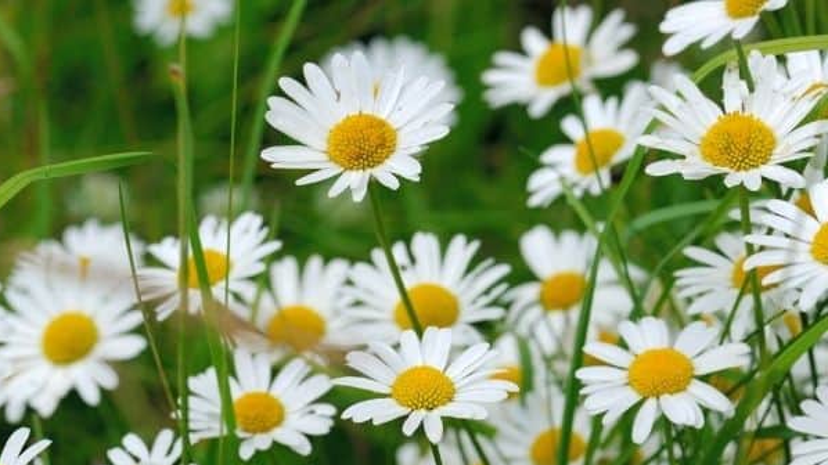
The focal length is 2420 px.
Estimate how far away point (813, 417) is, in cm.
51.6
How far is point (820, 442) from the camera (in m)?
0.513
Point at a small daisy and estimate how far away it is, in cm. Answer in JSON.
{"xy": [356, 125], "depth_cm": 54.3}
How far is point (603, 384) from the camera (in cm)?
52.9
